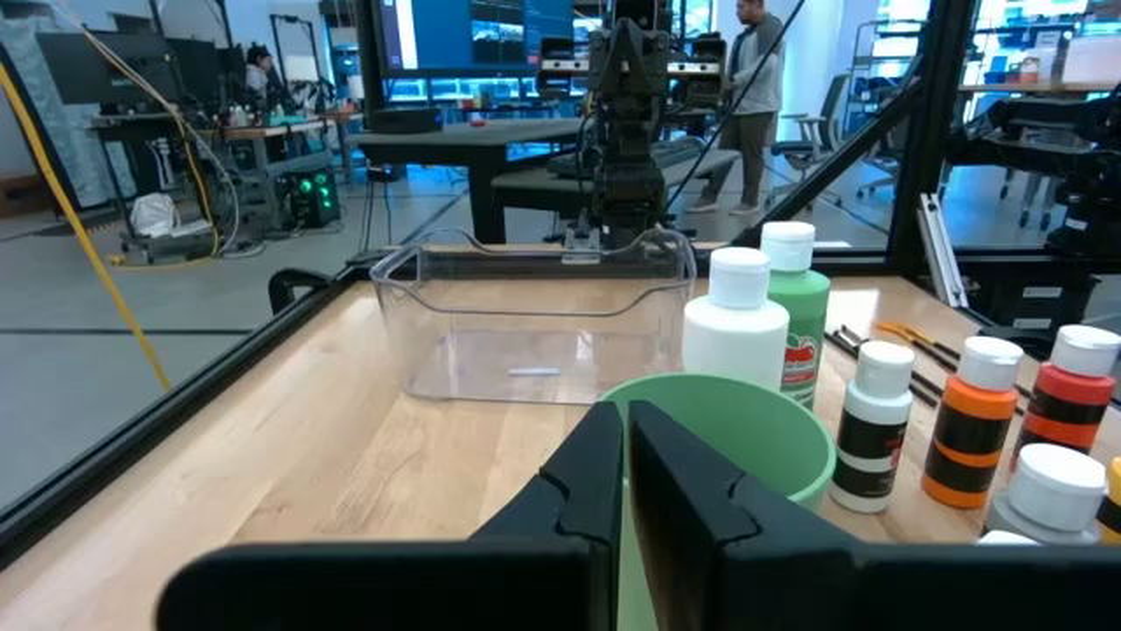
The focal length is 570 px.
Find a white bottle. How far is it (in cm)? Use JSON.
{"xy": [733, 340], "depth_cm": 25.8}
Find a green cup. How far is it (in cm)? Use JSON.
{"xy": [764, 432], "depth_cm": 22.2}
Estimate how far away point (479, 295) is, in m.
0.710
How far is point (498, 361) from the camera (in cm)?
46.5
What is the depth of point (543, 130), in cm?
136.5
